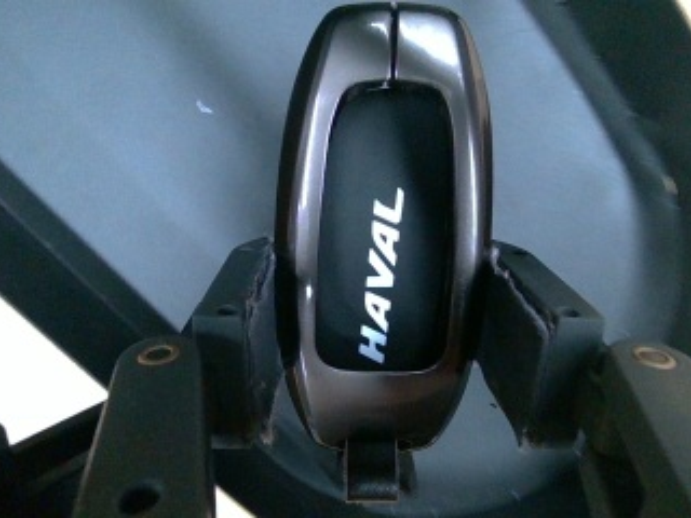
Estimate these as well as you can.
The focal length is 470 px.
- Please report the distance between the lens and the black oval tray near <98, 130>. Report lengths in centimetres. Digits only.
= 12.4
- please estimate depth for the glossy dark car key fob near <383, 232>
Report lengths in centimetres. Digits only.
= 7.9
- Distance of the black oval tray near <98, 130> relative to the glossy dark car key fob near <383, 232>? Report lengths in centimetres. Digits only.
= 9.0
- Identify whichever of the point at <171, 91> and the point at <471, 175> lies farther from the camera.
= point at <171, 91>
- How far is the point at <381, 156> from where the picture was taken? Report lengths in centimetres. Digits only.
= 7.8
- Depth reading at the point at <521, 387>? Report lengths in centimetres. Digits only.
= 7.5
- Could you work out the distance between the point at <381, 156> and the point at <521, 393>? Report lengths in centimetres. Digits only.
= 4.4
